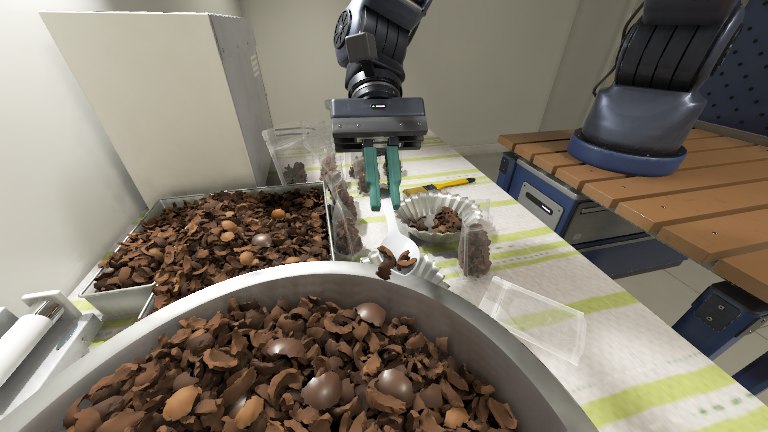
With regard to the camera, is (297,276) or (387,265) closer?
(387,265)

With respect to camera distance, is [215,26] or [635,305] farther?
[215,26]

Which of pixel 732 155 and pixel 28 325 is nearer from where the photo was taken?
pixel 28 325

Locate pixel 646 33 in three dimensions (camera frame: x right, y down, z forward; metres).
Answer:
(0.451, -0.314, 0.477)

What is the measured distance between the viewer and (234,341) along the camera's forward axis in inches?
8.83

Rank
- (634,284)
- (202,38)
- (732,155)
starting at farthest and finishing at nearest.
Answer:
(634,284)
(732,155)
(202,38)

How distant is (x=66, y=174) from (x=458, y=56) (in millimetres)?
2504

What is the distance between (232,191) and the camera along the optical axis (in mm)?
549

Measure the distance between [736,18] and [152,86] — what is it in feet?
2.989

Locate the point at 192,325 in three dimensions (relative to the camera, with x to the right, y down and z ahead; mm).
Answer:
(-172, 98, 249)

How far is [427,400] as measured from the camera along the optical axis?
0.711ft

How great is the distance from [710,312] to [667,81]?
0.389 meters

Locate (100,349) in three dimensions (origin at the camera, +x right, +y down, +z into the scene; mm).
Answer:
(-230, 108, 225)

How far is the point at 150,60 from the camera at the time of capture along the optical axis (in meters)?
0.426

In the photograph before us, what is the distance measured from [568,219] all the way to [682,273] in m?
1.499

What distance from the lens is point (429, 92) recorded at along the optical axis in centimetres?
239.9

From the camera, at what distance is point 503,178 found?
776mm

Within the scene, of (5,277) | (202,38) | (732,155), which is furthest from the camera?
(732,155)

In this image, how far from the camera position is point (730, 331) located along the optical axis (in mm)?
366

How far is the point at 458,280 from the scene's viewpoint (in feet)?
1.391

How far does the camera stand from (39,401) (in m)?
0.194

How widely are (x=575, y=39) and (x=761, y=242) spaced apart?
2737 millimetres

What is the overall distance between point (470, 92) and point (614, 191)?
2.286 metres
